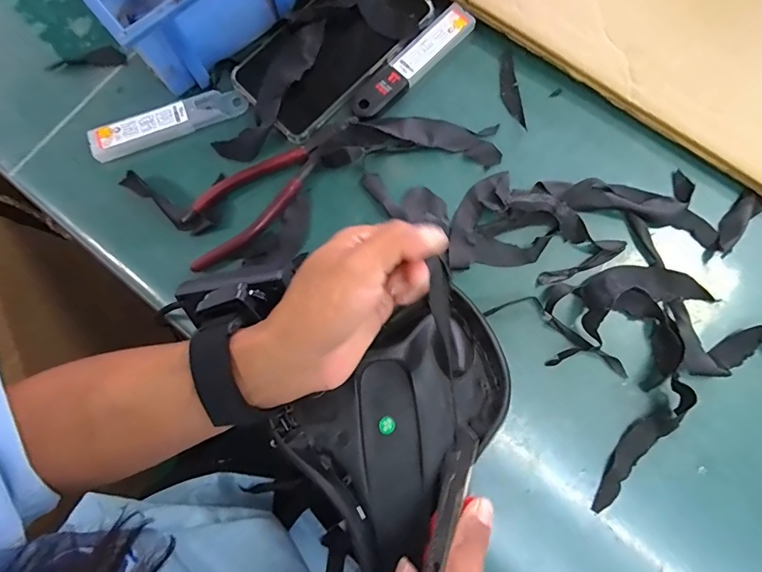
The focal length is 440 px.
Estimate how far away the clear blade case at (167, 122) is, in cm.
35.9
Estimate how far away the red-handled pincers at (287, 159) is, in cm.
34.4
